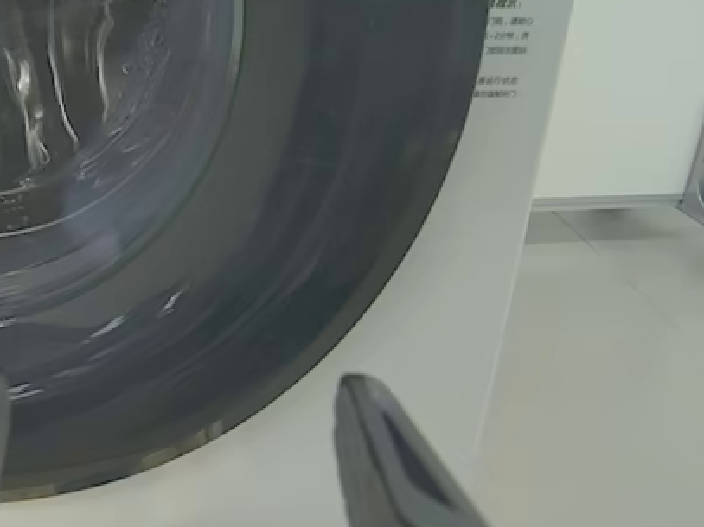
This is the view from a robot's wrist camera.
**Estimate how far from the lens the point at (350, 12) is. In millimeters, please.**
350 mm

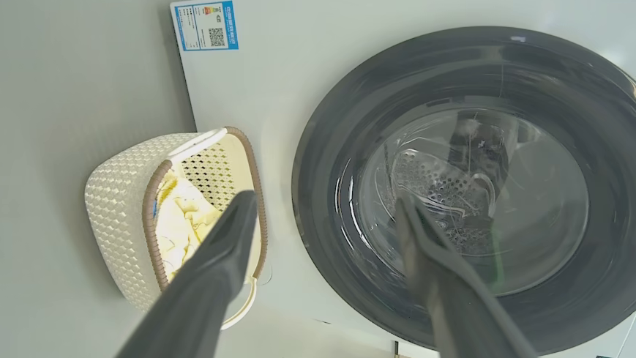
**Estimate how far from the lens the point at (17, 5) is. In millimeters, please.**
382 mm

